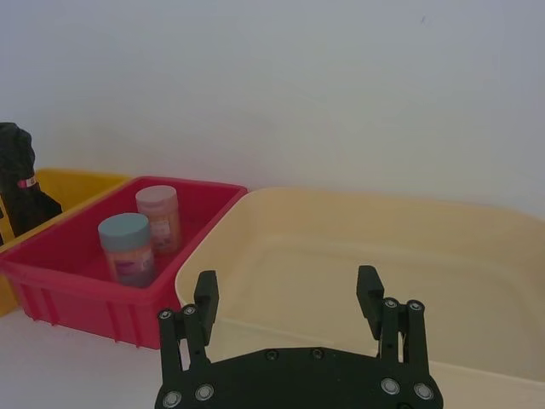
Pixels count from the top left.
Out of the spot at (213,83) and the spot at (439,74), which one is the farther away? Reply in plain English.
In this photo, of the spot at (213,83) and the spot at (439,74), the more distant one is the spot at (213,83).
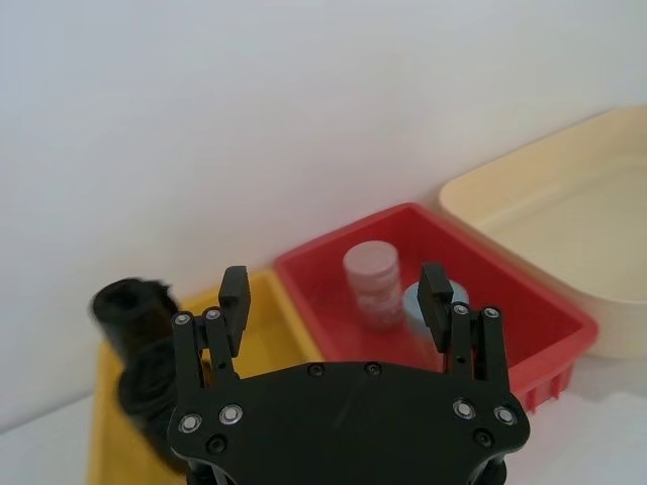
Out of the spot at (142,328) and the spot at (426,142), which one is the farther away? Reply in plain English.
In this photo, of the spot at (142,328) and the spot at (426,142), the more distant one is the spot at (426,142).
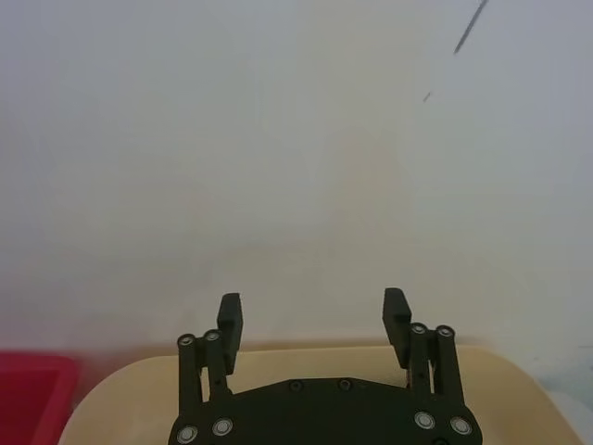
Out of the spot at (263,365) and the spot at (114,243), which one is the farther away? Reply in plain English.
In this photo, of the spot at (263,365) and the spot at (114,243), the more distant one is the spot at (263,365).
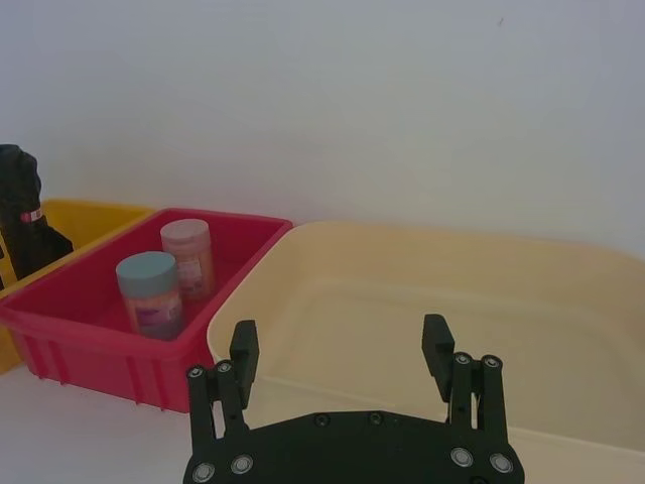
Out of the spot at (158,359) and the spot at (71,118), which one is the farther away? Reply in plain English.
In this photo, of the spot at (158,359) and the spot at (71,118), the more distant one is the spot at (71,118).
